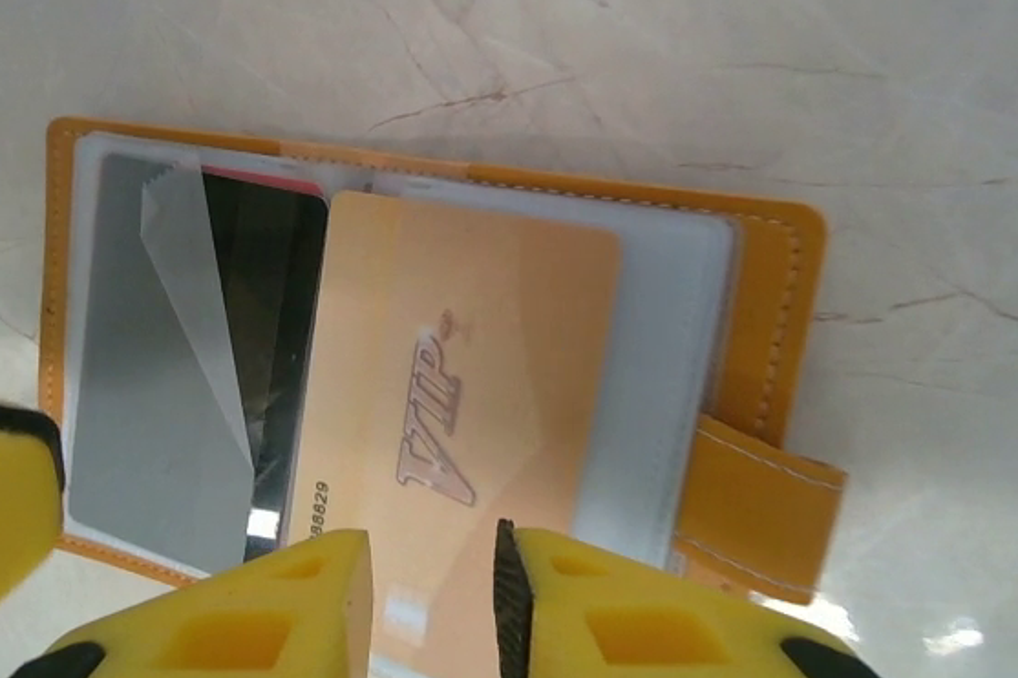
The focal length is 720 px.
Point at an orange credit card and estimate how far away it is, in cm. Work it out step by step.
Position in the image: (463, 318)
Opposite edges: (404, 666), (479, 211)
Size in the image = √((479 − 404)² + (666 − 211)²) = 461 px
True size ≈ 8.7 cm
Distance = focal length × true size / size in the image = 720 × 8.7 / 461 = 13.6 cm
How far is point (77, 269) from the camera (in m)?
0.162
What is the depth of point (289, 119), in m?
0.148
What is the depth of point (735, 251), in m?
0.117
